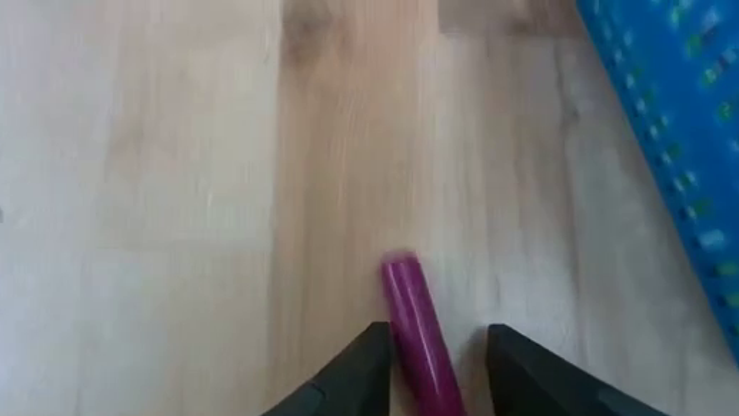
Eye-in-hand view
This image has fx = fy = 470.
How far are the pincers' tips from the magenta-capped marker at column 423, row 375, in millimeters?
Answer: 10 millimeters
